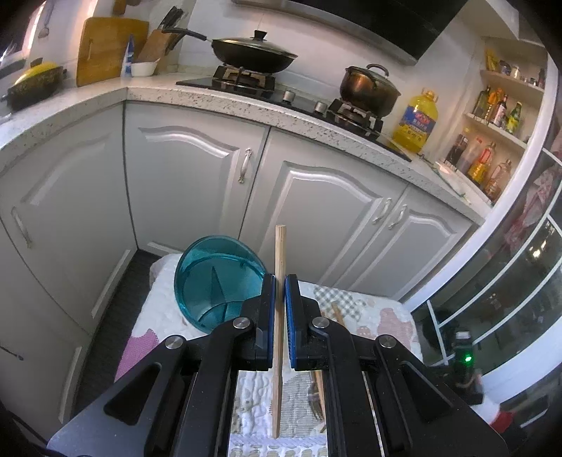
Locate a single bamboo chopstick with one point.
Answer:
(279, 253)

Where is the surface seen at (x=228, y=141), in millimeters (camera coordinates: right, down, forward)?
(-133, -235, 533)

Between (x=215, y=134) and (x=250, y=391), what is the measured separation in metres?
0.57

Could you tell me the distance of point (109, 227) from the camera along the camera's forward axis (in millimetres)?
587

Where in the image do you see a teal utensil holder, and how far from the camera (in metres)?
(218, 278), 0.285 metres

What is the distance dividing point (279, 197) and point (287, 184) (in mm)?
51

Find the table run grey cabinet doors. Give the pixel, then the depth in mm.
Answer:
[197, 176], 607 mm

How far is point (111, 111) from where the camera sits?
395 millimetres

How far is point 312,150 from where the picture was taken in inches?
21.16

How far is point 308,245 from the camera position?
30.29 inches

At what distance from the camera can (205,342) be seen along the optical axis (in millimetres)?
71

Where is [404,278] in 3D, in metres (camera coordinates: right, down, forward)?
(0.605, 0.234, 0.890)

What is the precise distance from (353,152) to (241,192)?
1.118 feet

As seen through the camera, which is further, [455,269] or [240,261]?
[455,269]

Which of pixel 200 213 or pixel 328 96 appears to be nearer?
pixel 200 213

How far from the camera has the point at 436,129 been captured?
892mm

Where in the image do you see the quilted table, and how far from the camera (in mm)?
(369, 316), 421 mm

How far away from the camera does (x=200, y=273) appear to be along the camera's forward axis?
10.64 inches

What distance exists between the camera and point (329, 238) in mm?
743

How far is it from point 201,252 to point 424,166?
864mm

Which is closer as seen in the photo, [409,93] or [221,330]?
[221,330]
